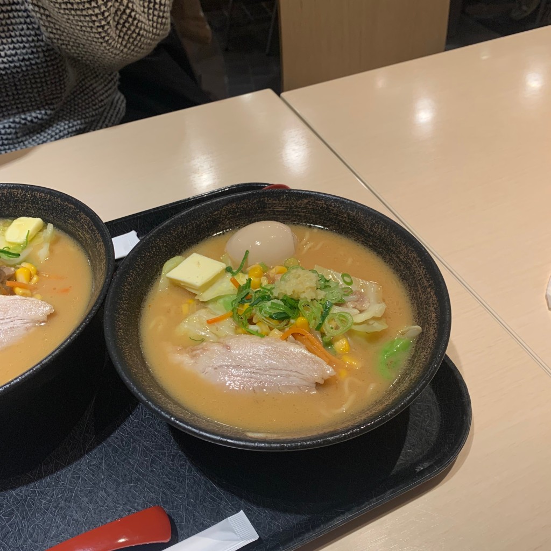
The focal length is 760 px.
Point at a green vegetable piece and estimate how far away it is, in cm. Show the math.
Pixel: (393, 356)
Endpoints: (382, 375), (404, 338)
Apparent span = √((404 - 382)² + (375 - 338)²) = 43 px
Physical span ≈ 2.7 cm
Depth = focal length · physical span / apparent span = 760 · 2.7 / 43 = 47.7 cm
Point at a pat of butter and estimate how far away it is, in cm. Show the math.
Pixel: (196, 272)
Endpoints: (168, 278), (225, 265)
Apparent span = √((225 - 168)² + (278 - 265)²) = 58 px
Physical span ≈ 3.9 cm
Depth = focal length · physical span / apparent span = 760 · 3.9 / 58 = 51.1 cm
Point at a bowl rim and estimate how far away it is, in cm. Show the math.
Pixel: (302, 439)
Endpoints: (106, 343), (451, 326)
Apparent span = √((451 - 106)² + (343 - 326)²) = 345 px
Physical span ≈ 19.3 cm
Depth = focal length · physical span / apparent span = 760 · 19.3 / 345 = 42.5 cm
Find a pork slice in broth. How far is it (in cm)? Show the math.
Pixel: (256, 364)
Endpoints: (174, 356), (334, 372)
Apparent span = √((334 - 174)² + (372 - 356)²) = 161 px
Physical span ≈ 9.8 cm
Depth = focal length · physical span / apparent span = 760 · 9.8 / 161 = 46.3 cm
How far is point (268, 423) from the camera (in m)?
0.440
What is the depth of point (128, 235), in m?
0.610
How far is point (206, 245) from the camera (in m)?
0.550
